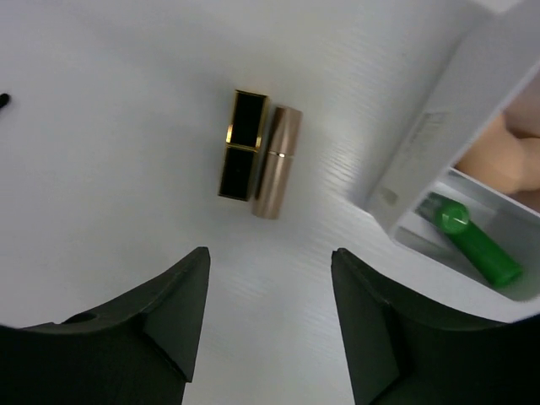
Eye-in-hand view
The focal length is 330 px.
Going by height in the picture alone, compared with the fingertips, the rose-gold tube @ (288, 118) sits higher.
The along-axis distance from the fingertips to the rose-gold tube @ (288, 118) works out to 11.1 cm.
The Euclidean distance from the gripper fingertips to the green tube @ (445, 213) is 10.3 cm.
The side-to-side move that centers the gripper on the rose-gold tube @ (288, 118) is 1.2 cm to the right.
